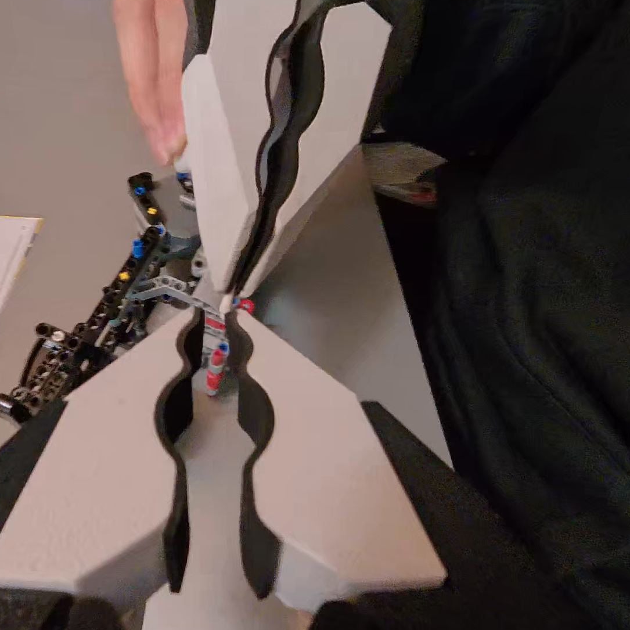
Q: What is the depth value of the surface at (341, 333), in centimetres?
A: 29.1 cm
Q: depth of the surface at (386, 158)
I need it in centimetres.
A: 49.0 cm
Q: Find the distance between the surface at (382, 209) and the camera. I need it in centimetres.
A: 42.4 cm
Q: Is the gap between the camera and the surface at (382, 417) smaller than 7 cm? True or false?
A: false
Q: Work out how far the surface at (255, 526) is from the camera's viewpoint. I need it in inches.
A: 2.8 in
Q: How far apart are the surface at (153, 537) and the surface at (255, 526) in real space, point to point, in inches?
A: 0.6 in
